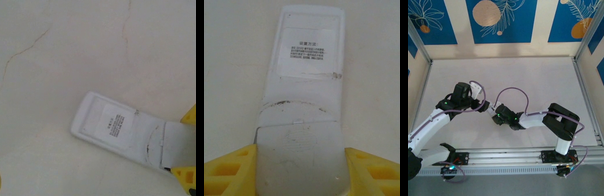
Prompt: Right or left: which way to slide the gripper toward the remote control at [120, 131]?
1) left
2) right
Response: 2

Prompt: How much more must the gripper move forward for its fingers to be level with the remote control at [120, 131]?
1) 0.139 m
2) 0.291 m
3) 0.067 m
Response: 1

